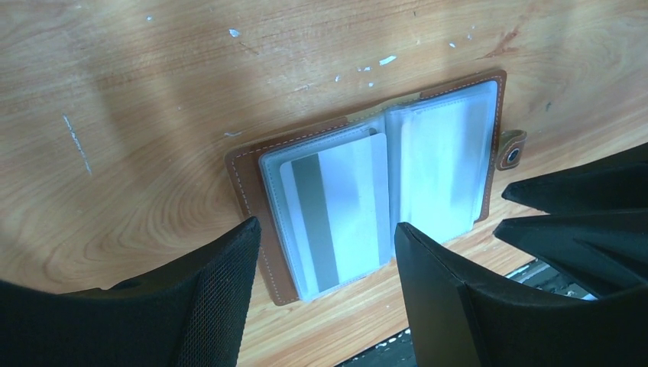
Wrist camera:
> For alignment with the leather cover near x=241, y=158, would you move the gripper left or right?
left
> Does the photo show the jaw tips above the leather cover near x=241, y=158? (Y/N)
N
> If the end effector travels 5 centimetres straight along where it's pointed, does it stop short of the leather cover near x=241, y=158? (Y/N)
N
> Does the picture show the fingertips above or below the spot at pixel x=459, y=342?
above
